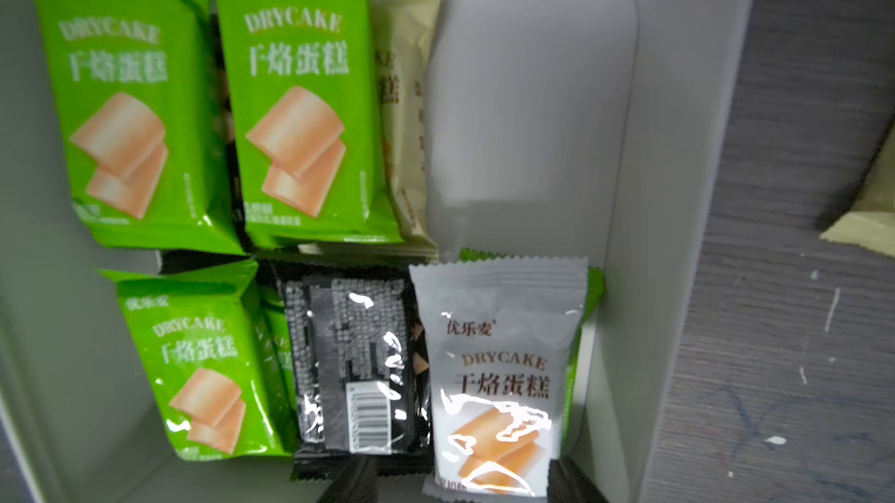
The fingertips will meet the green cookie packet @ column 295, row 25 after a gripper-frame move of 0.047 metres to the left, 0.103 metres up and 0.044 metres forward.
From the current fingertip position, the white packet @ column 501, row 311 is reached by moving 0.008 metres to the right, 0.031 metres up and 0.028 metres forward.
The lateral move that lines the hand up with the storage box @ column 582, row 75 is 0.035 metres to the right.
Counting only the direction the gripper points, the storage box is ahead of the jaw tips by 0.068 metres.
Seen from the wrist camera, the storage box sits off the gripper axis vertically, at 0.093 metres up.
